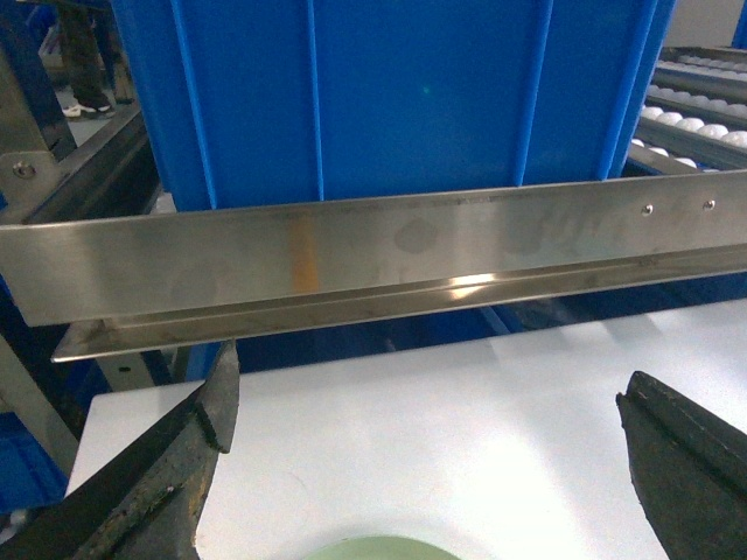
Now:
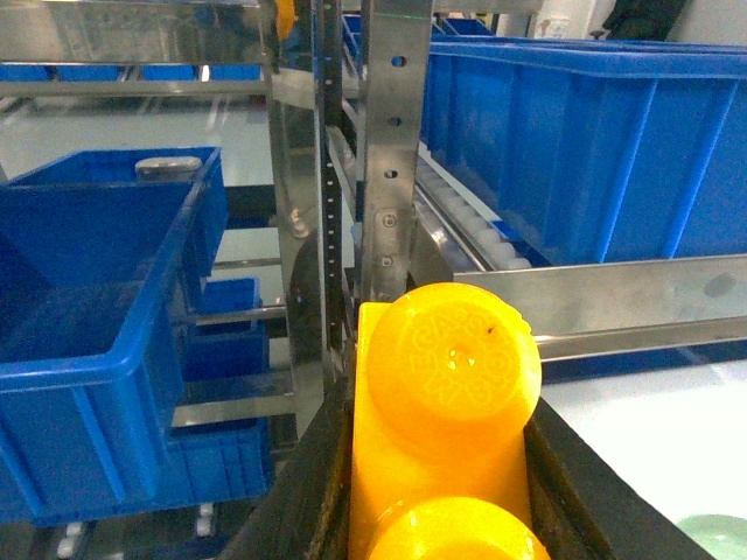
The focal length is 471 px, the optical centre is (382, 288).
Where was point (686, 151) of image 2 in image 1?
[278, 37]
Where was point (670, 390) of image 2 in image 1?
[428, 373]
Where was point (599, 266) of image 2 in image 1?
[211, 213]
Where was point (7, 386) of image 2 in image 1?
out of view
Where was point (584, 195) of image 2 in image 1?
[149, 110]
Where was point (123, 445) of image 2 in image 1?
out of view
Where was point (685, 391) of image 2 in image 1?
[447, 374]
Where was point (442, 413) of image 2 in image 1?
out of view
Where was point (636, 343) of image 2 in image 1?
[331, 317]
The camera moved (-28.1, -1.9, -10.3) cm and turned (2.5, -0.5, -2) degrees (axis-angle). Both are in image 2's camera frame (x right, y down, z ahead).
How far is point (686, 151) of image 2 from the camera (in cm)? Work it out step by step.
Match in image 1: (278, 37)
Lens distortion: small
Without the rotation = (278, 37) rotated by (-2.5, 0.5, 2) degrees = (293, 60)
Shift in x = 293 - 686 = -393 px
Pixels from centre = 293 - 382 = -89 px
Depth = (focal length * move right - pixels from centre * move ahead) / shift = (471 * (-28.1) - (-89) * (-10.3)) / (-393) = (-13235.1 - 916.7) / (-393) = -14151.8 / (-393) = 36.0 cm
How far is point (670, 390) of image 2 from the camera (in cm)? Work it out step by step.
Match in image 1: (428, 373)
Lens distortion: small
Without the rotation = (428, 373) rotated by (-2.5, 0.5, 2) degrees = (429, 396)
Shift in x = 429 - 670 = -241 px
Pixels from centre = 429 - 382 = 47 px
Depth = (focal length * move right - pixels from centre * move ahead) / shift = (471 * (-28.1) - 47 * (-10.3)) / (-241) = (-13235.1 - (-484.1)) / (-241) = -12751 / (-241) = 52.9 cm
